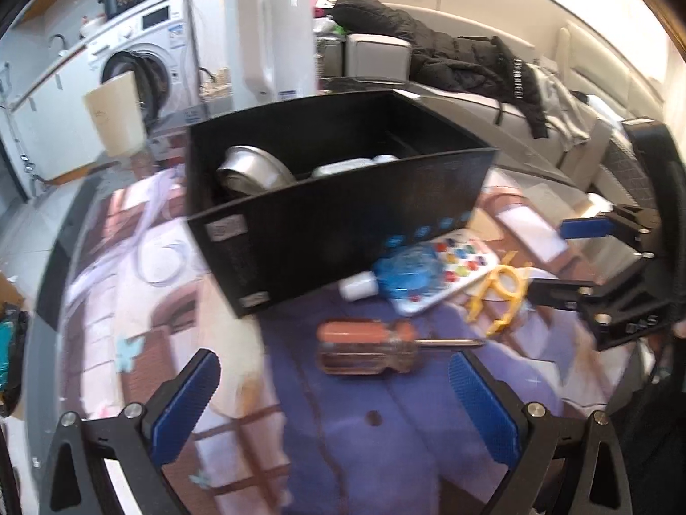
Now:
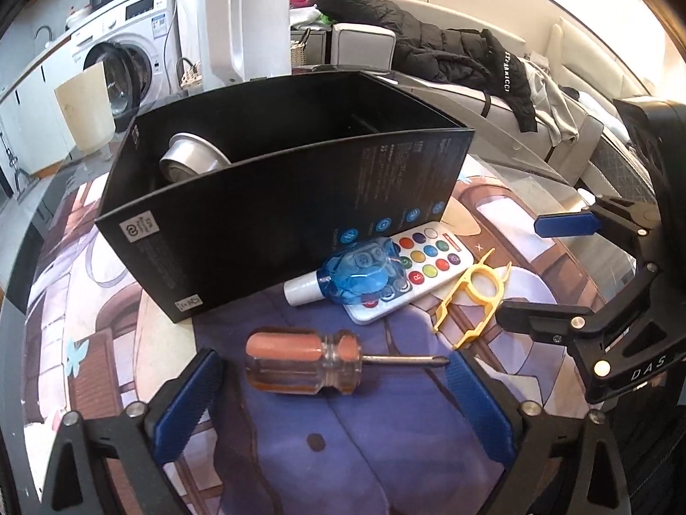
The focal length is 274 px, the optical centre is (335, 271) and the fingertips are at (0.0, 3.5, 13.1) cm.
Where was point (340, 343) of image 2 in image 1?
[398, 329]
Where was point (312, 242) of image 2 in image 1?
[365, 246]
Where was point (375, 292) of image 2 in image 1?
[419, 289]
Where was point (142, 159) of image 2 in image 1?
[200, 168]
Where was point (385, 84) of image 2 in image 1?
[417, 105]
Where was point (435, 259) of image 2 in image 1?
[466, 261]
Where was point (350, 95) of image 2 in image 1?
[384, 114]
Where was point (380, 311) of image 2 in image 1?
[424, 304]
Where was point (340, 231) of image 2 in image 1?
[388, 237]
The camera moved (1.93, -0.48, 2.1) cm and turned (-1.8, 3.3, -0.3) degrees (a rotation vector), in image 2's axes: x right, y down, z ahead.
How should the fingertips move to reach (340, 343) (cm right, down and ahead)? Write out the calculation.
Match in image 1: (398, 329)
Lens distortion: small
Corrected for the turn = (398, 329) rotated by (1.8, -3.3, 0.3) degrees = (381, 320)
Disparity in x = 381 − 340 = 41 px
Pixels from centre = 381 − 335 = 46 px
Depth = (focal length × move right − pixels from centre × move ahead) ÷ disparity = (274 × 1.93 − 46 × 2.1) ÷ 41 = (528.82 − 96.6) ÷ 41 = 432.22 ÷ 41 = 10.5 cm
Right of the camera = (x − centre x) × depth ÷ focal length = (340 − 335) × 10.5 ÷ 274 = 0.2 cm
Down from the camera = (y − centre y) × depth ÷ focal length = (343 − 271) × 10.5 ÷ 274 = 2.8 cm
From the fingertips = (right, down, depth) − fingertips = (0.2, 2.8, 10.5) − (0.0, 3.5, 13.1) = (0.2, -0.7, -2.6) cm
If I closed now, would that point be between the fingertips? maybe
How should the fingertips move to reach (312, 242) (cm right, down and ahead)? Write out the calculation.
Match in image 1: (365, 246)
Lens distortion: small
Corrected for the turn = (365, 246) rotated by (1.8, -3.3, 0.3) degrees = (349, 238)
Disparity in x = 349 − 312 = 37 px
Pixels from centre = 349 − 335 = 14 px
Depth = (focal length × move right − pixels from centre × move ahead) ÷ disparity = (274 × 1.93 − 14 × 2.1) ÷ 37 = (528.82 − 29.4) ÷ 37 = 499.42 ÷ 37 = 13.5 cm
Right of the camera = (x − centre x) × depth ÷ focal length = (312 − 335) × 13.5 ÷ 274 = -1.1 cm
Down from the camera = (y − centre y) × depth ÷ focal length = (242 − 271) × 13.5 ÷ 274 = -1.4 cm
From the fingertips = (right, down, depth) − fingertips = (-1.1, -1.4, 13.5) − (0.0, 3.5, 13.1) = (-1.1, -4.9, 0.4) cm
If I closed now, would that point be between the fingertips? no
